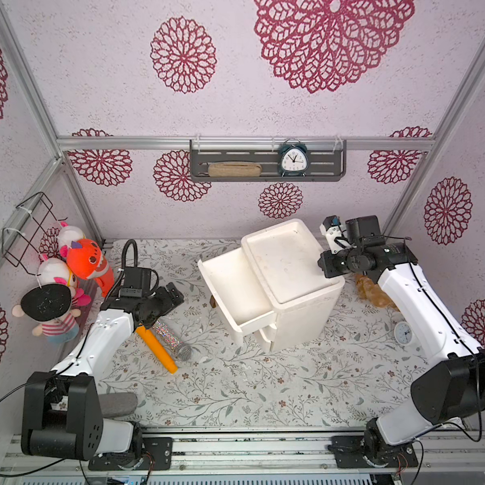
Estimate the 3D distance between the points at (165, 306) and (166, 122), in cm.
55.6
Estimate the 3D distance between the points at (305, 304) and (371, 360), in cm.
34.8
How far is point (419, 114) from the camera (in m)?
0.90
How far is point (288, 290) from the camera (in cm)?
78.3
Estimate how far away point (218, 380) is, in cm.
87.6
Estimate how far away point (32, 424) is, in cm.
42.5
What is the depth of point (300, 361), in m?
0.92
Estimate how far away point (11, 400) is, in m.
0.39
